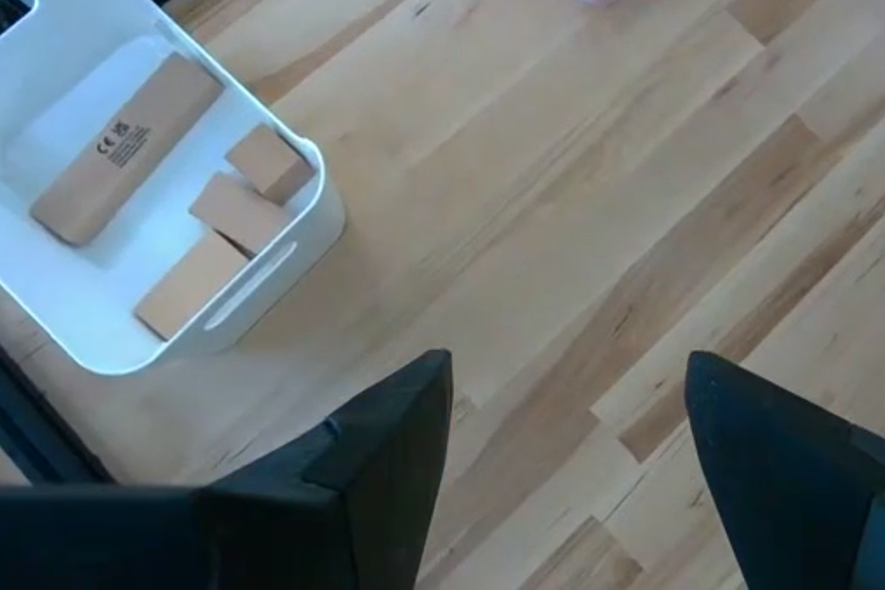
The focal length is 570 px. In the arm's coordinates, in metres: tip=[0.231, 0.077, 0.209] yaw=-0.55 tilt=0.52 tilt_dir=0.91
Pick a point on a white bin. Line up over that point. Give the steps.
White bin: at (141, 340)
Where the gripper would land: (521, 380)
Offset right in the image ≈ -0.201 m
Offset up in the image ≈ 0.020 m
Image right, in the arm's axes = (cos(yaw), sin(yaw)) = (cos(-0.55), sin(-0.55)) = (0.853, -0.523)
Image up, in the arm's axes = (-sin(yaw), cos(yaw)) = (0.523, 0.853)
Move = offset right · image right + offset up · image up = -0.201 · (0.853, -0.523) + 0.020 · (0.523, 0.853) = (-0.161, 0.122) m
Goal = tip + move = (0.231, 0.077) + (-0.161, 0.122) = (0.070, 0.199) m
Distance to move = √((-0.161)² + 0.122²) = 0.202 m
Lined up before the move (within 0.02 m)? 0.202 ≥ 0.02, so no
